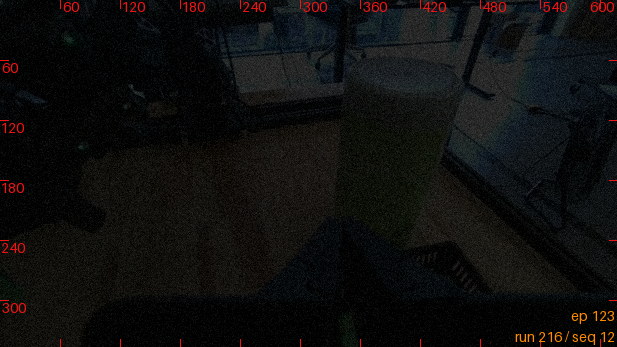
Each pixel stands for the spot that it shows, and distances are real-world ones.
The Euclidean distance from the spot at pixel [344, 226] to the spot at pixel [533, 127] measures 2865mm.
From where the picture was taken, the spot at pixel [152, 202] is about 443mm away.
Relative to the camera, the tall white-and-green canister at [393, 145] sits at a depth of 270mm.
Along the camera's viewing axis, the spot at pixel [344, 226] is 96mm out.
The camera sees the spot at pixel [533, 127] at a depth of 2389mm.
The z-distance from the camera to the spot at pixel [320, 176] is 503mm.
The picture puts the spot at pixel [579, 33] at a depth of 4216mm.
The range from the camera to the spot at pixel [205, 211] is 432mm.
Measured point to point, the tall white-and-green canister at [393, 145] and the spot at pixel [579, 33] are 5626mm apart.
